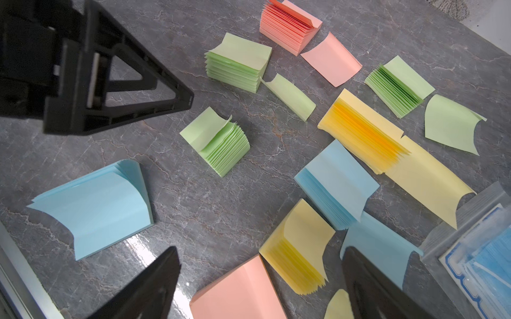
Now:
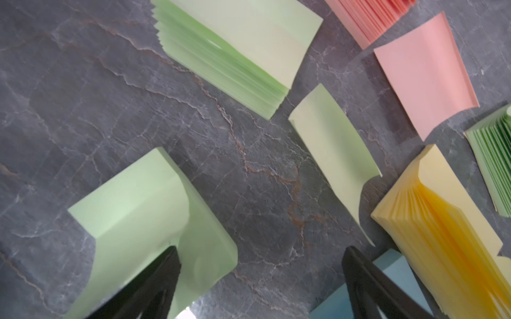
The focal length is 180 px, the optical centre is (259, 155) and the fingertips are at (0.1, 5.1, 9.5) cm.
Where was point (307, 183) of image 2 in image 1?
[280, 117]
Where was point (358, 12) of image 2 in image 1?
[287, 40]
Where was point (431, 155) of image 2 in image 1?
[341, 92]
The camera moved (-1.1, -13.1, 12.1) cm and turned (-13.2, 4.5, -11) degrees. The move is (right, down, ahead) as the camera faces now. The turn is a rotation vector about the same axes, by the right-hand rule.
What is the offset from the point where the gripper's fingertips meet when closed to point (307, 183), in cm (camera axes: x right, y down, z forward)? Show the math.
Match in image 1: (280, 117)
Lens distortion: small
Corrected for the turn = (280, 117) rotated by (13.2, -4.5, 11) degrees = (278, 75)
Disparity in y = 75 − 183 = -108 px
Pixels from centre = 75 − 155 = -80 px
Depth = (focal length × move down − pixels from centre × move ahead) / disparity = (180 × (-13.1) − (-80) × 12.1) / (-108) = (-2358 − (-968)) / (-108) = -1390 / (-108) = 12.9 cm
Right of the camera = (x − centre x) × depth / focal length = (307 − 259) × 12.9 / 180 = 3.4 cm
Down from the camera = (y − centre y) × depth / focal length = (183 − 155) × 12.9 / 180 = 2.0 cm
From the fingertips = (right, down, depth) − fingertips = (3.4, 2.0, 12.9) − (0.1, 5.1, 9.5) = (3.3, -3.1, 3.4) cm
Between the fingers? no
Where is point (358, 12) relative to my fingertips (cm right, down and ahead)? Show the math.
Match in image 1: (287, 40)
Lens distortion: small, but non-square pixels can throw off triangulation
Depth ≈ 13.4 cm
Right of the camera ≈ 7.3 cm
Down from the camera ≈ -10.0 cm
From the fingertips = (right, down, depth) − fingertips = (7.3, -10.0, 13.4) − (0.1, 5.1, 9.5) = (7.2, -15.1, 3.9) cm
Between the fingers? no
